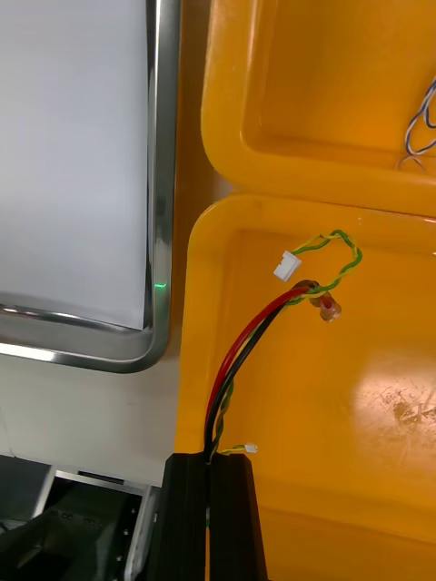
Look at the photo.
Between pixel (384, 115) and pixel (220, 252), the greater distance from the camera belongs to pixel (384, 115).
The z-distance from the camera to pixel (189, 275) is 162 millimeters.
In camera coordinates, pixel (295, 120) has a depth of 188 millimeters.
